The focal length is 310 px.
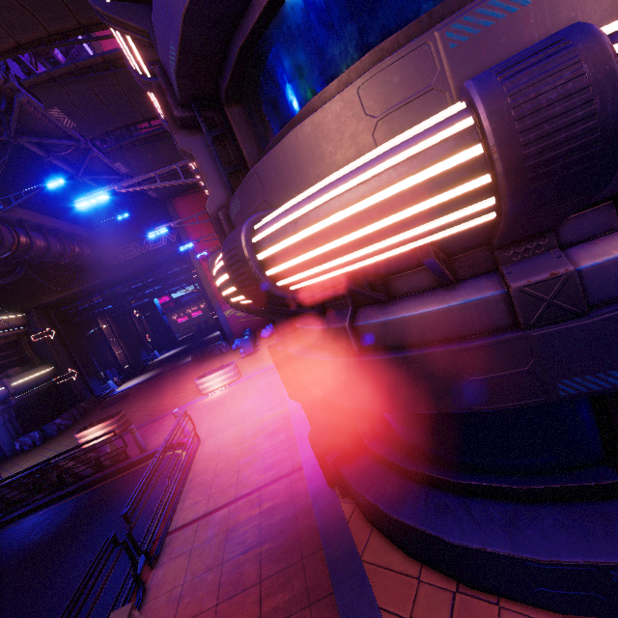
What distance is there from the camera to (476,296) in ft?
8.87

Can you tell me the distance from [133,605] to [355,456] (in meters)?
3.70

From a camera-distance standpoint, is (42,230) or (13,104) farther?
(42,230)

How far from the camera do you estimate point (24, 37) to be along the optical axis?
27.4 feet

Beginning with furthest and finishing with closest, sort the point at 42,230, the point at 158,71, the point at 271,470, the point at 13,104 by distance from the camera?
the point at 42,230 > the point at 13,104 > the point at 271,470 > the point at 158,71

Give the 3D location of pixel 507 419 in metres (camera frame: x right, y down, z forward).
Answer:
(2.22, 1.24, 3.45)

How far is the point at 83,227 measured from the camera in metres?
23.2

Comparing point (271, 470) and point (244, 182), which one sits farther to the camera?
point (271, 470)

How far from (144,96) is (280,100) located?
39.4 feet

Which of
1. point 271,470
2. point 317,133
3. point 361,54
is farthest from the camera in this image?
point 271,470

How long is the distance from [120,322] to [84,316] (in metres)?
10.3

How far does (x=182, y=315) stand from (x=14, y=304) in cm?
5063

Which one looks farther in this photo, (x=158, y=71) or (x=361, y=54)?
(x=158, y=71)

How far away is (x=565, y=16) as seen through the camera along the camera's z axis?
1992 mm

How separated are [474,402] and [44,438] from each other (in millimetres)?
26964

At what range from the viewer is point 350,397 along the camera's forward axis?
376 centimetres

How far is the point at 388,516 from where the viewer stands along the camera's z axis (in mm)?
4188

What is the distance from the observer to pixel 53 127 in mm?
14352

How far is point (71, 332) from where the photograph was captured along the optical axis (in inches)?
1142

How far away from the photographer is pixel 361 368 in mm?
3424

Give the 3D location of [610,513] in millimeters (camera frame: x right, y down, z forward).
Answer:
(2993, 2025, 3064)

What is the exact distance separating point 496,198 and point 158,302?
6218cm

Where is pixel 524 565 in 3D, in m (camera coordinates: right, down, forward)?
(2.18, 2.59, 3.12)
